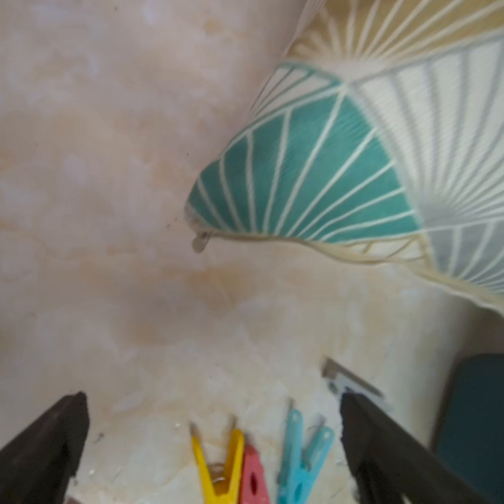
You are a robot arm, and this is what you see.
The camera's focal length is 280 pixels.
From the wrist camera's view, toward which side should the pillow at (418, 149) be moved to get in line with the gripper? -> left
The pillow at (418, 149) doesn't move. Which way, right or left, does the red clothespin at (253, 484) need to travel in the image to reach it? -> right
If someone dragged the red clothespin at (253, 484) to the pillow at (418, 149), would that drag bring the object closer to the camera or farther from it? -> closer
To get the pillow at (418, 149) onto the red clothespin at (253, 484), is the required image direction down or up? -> down
